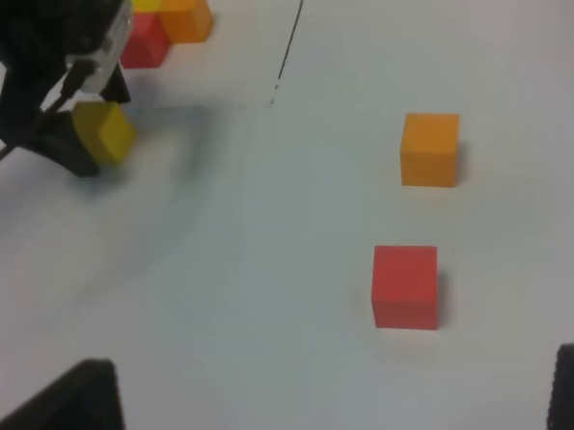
Operator: Is the orange cube at 429,145 located on the left relative to the gripper in this image? Answer yes or no.
Robot: no
Operator: The red block at 403,294 vs. the yellow block at 106,134 — which is nearer the gripper?
Robot: the red block
Operator: What forward advance puts the fingertips level with the orange cube at 429,145?
Robot: 32.0 cm
